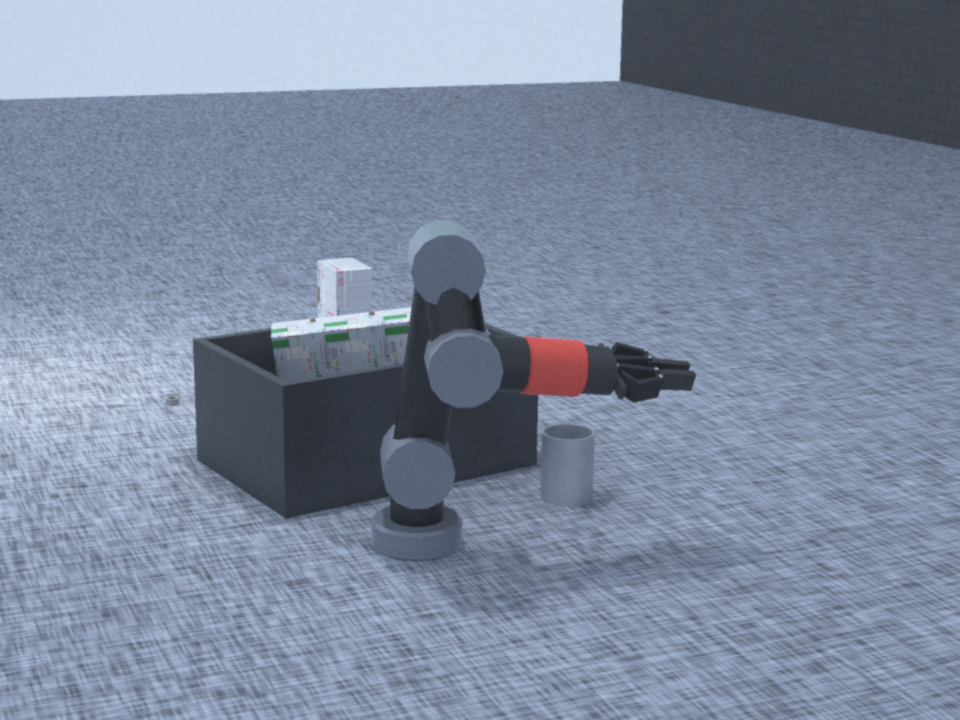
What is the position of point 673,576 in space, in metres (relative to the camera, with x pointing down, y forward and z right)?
(0.244, 1.815, 0.218)

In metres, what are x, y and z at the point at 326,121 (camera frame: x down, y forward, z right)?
(-0.857, 5.782, -0.552)

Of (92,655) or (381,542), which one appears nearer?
(92,655)

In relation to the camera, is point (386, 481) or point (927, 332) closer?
point (386, 481)

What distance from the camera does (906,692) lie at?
5.081 ft

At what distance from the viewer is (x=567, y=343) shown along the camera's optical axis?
71.16 inches

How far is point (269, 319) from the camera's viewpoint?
2944 mm

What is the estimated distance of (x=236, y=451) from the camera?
2.068 meters

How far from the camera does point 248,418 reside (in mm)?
2023

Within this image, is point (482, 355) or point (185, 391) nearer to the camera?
point (482, 355)

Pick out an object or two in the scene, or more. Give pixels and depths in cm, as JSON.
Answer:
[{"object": "mug", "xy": [567, 464], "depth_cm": 201.2}]

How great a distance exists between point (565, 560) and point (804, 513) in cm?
34.7

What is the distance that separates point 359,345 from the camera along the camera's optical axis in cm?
208.4

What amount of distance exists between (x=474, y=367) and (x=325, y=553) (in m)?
0.303

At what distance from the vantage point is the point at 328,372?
6.881 feet

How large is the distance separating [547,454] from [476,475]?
0.460 ft

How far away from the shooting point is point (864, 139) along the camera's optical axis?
215.91 inches

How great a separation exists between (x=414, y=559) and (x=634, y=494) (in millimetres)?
361
